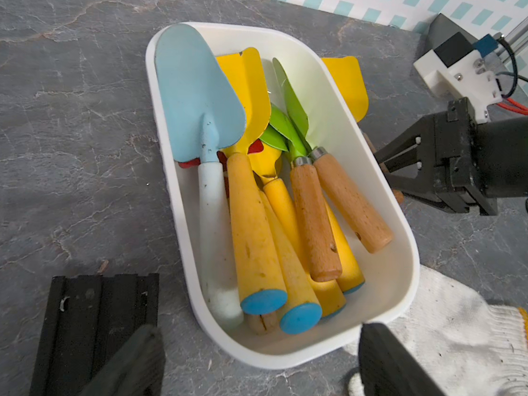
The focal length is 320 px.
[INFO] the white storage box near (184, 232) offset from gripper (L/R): Left: 3.9cm
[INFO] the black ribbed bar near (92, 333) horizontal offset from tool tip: Left: 9.0cm
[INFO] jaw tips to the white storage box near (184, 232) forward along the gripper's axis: 7.7cm
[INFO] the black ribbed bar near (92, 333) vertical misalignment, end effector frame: Down: 6.8cm
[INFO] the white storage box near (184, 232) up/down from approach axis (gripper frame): Down: 2.2cm
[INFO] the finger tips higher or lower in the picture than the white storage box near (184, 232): Lower
